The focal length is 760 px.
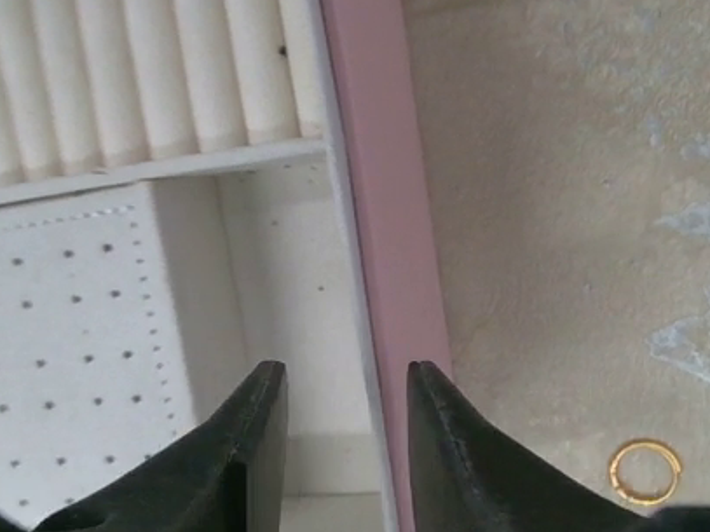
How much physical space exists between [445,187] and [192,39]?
0.093 m

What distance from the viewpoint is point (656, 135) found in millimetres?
222

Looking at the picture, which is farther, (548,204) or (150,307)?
(548,204)

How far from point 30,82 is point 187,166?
54mm

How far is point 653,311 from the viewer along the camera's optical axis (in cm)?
23.0

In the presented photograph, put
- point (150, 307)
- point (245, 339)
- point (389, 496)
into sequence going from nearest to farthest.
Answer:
point (389, 496) → point (150, 307) → point (245, 339)

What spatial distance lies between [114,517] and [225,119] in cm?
12.8

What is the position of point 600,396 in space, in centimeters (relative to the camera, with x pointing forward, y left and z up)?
(23.8, -7.8, -4.2)

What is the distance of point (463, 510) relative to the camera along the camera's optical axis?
7.6 cm

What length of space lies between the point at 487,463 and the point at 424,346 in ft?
0.387

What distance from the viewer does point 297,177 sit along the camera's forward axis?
21.0 centimetres

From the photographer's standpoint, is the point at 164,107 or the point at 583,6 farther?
the point at 583,6

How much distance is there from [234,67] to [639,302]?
138 mm

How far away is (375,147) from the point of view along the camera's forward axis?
18.3 centimetres

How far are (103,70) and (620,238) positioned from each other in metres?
0.154

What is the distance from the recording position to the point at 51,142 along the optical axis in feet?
0.659

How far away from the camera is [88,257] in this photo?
0.196 meters

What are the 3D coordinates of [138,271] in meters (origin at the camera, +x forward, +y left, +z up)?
(0.192, 0.055, -0.001)

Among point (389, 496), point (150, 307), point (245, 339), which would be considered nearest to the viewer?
point (389, 496)

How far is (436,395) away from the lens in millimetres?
121

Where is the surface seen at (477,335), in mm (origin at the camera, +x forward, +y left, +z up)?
(246, -40, -23)

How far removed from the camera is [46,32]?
19.6 cm
